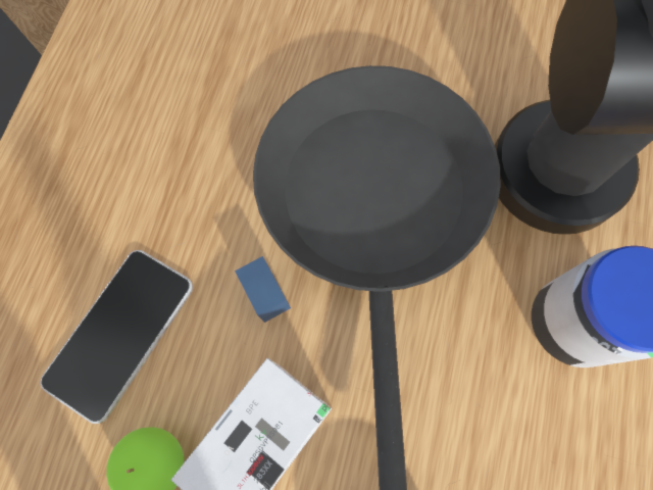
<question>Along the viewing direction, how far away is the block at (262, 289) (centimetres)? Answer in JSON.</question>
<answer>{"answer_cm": 47.5}</answer>
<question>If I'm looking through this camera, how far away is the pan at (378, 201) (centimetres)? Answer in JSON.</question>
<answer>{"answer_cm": 53.8}</answer>
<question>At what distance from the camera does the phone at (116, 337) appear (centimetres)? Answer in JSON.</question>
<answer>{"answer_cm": 50.2}</answer>
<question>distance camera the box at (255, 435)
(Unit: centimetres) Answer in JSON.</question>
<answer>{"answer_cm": 40.7}</answer>
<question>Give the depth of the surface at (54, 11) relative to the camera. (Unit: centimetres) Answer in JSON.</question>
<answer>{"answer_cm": 126.4}</answer>
